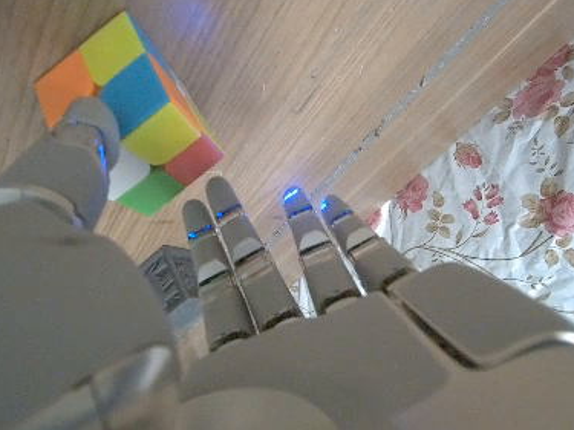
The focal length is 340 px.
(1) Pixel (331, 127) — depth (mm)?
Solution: 307
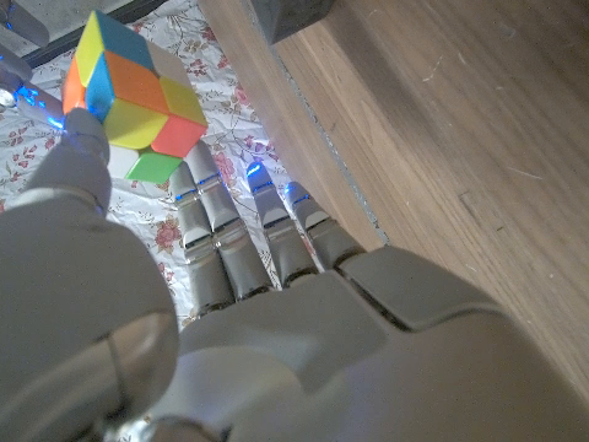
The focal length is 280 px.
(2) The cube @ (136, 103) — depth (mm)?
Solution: 111
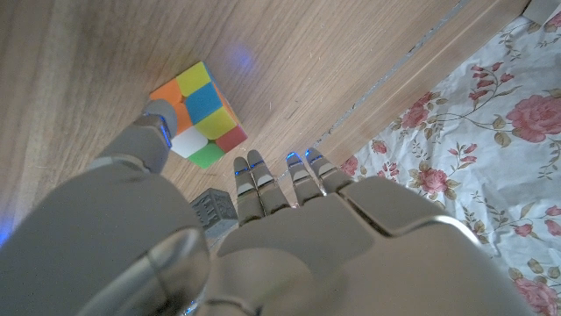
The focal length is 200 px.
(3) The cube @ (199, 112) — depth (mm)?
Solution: 135
